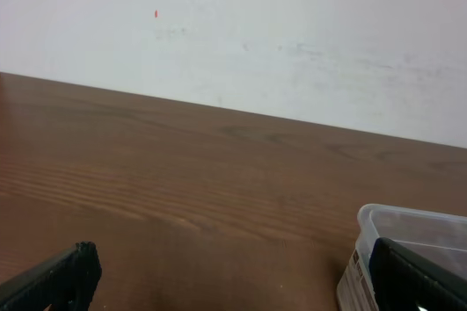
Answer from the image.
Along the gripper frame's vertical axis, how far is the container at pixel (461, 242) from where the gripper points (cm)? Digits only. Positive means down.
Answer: 10.6
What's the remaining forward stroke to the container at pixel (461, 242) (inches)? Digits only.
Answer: 4.6
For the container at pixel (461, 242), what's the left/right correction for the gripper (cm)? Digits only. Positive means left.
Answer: -20.4
